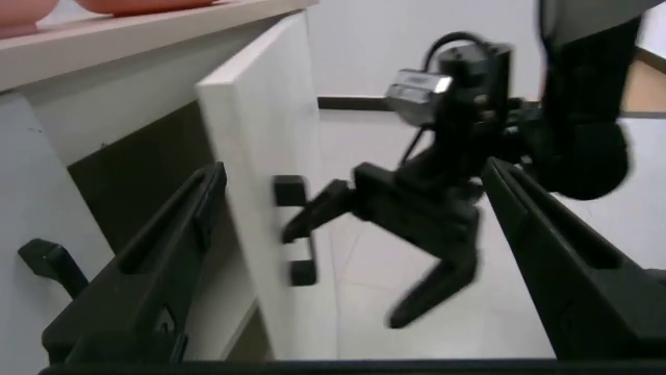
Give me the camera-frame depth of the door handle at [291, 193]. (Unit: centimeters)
23.4 centimeters

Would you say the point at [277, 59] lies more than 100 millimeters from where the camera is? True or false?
True

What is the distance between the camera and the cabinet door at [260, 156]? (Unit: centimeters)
20.0 centimeters

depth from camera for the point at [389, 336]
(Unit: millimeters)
851 millimeters

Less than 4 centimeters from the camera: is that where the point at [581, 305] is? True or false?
False

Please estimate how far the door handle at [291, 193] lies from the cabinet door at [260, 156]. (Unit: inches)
1.7 inches

